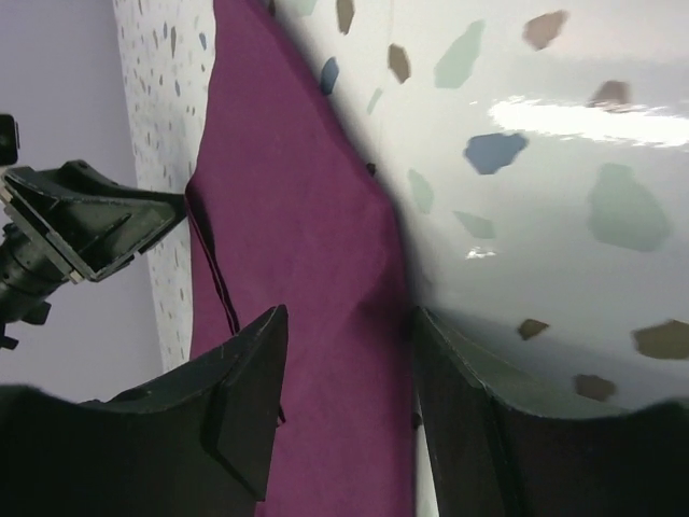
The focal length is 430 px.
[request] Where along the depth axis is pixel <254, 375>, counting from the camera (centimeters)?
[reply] Looks like 10.0 centimeters.
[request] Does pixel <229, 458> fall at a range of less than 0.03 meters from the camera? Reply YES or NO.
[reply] NO
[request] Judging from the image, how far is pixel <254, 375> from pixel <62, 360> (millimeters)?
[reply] Roughly 778 millimeters in a straight line.
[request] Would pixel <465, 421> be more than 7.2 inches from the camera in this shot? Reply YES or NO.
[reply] NO
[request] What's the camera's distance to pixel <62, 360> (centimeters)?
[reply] Somewhere near 70.7 centimeters.
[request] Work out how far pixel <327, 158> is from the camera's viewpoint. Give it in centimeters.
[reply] Around 17.0 centimeters.
